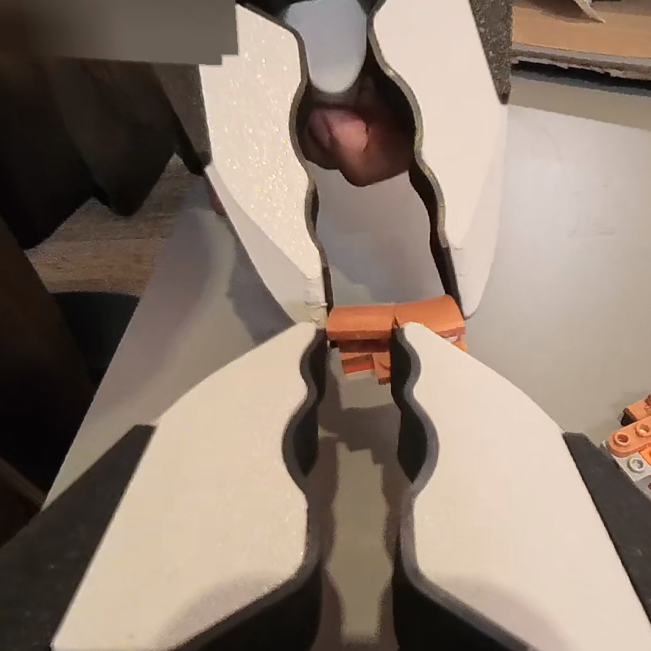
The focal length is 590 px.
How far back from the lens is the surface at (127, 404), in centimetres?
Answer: around 23.8 cm
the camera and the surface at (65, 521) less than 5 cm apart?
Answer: no
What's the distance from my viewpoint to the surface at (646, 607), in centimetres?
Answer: around 6.4 cm
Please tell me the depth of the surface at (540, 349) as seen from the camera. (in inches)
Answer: around 8.9 in
